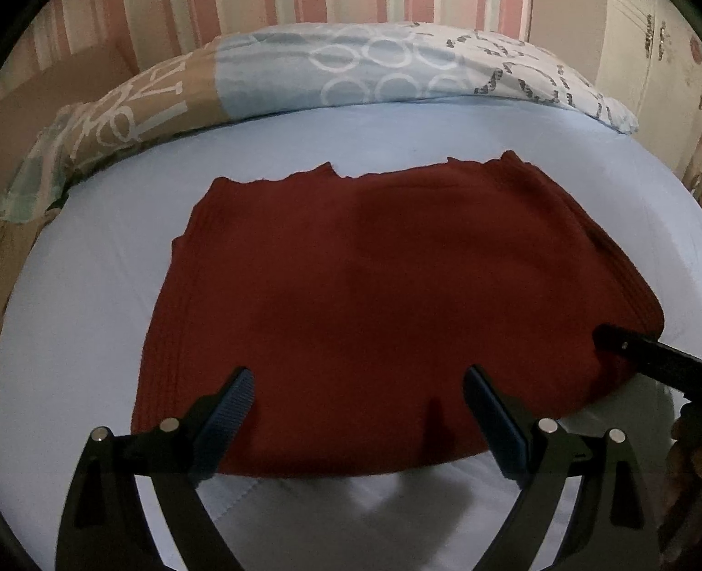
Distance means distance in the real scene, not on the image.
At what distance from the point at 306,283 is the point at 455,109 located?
472 mm

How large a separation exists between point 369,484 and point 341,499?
1.8 cm

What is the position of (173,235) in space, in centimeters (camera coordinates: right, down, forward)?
(-19.9, -5.6, 26.8)

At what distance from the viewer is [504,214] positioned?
20.6 cm

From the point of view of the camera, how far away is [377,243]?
0.655 feet

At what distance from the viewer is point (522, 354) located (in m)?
0.14

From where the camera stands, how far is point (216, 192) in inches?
9.89

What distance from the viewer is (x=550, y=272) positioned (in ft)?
0.57

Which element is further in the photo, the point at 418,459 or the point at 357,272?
the point at 357,272

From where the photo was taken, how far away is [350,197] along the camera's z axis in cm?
23.4

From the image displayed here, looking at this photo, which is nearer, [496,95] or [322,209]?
[322,209]

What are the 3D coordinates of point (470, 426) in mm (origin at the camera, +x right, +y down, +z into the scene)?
(65, 76, 129)

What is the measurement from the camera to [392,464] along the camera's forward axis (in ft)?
0.41

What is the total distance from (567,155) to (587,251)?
296mm

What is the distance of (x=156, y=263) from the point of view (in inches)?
9.67

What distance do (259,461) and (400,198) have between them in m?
0.21

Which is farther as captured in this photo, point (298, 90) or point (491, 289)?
point (298, 90)

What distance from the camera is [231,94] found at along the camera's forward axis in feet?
1.33

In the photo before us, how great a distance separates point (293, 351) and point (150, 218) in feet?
0.99

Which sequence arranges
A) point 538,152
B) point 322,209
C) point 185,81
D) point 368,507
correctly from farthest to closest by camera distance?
point 185,81
point 538,152
point 322,209
point 368,507

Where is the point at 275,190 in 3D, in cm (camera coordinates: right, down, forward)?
(-7.5, -9.3, 25.8)

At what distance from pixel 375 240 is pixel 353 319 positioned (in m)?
0.07

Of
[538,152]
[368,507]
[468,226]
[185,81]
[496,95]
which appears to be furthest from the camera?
[496,95]
